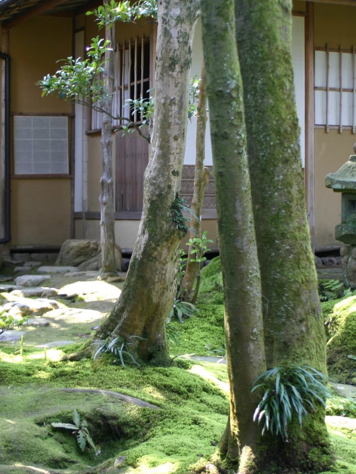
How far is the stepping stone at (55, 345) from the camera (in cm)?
641.0
